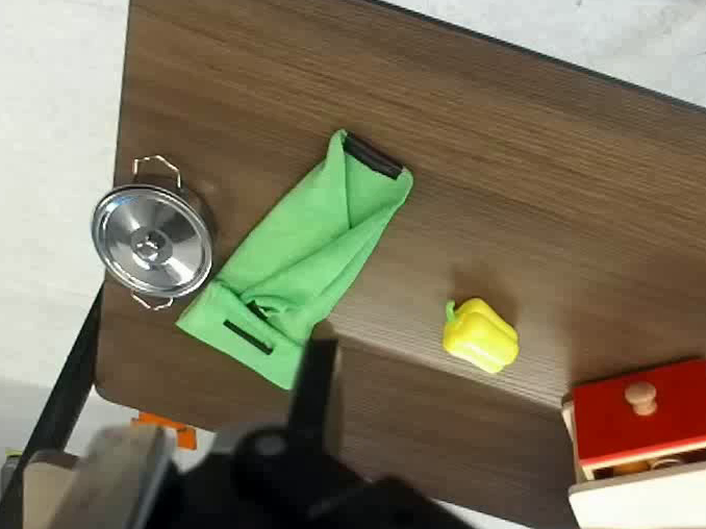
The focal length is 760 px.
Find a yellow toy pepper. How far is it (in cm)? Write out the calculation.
Pixel: (480, 337)
Endpoints: (446, 318), (519, 351)
Size in pixels = sqrt((519 - 446)^2 + (351 - 318)^2) = 80 px
Real size ≈ 6.7 cm
Depth = focal length * real size / size in pixels = 760 * 6.7 / 80 = 63.6 cm
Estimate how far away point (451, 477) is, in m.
0.755
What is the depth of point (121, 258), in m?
0.620
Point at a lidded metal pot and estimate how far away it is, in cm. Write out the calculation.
Pixel: (153, 244)
Endpoints: (112, 189), (204, 281)
Size in pixels = sqrt((204 - 112)^2 + (281 - 189)^2) = 130 px
Real size ≈ 10.0 cm
Depth = focal length * real size / size in pixels = 760 * 10.0 / 130 = 58.5 cm
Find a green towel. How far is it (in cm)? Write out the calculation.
Pixel: (297, 249)
Endpoints: (255, 226), (352, 285)
Size in pixels = sqrt((352 - 255)^2 + (285 - 226)^2) = 114 px
Real size ≈ 9.2 cm
Depth = focal length * real size / size in pixels = 760 * 9.2 / 114 = 61.3 cm
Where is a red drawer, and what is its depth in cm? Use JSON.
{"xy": [651, 409], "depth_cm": 62.1}
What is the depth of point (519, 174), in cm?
57.7
